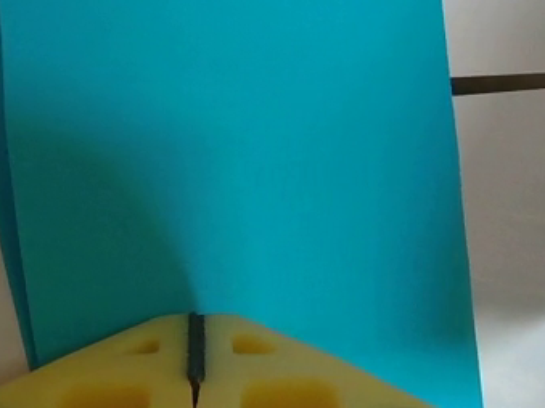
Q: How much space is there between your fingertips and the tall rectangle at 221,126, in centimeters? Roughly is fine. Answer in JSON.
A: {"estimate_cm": 3}
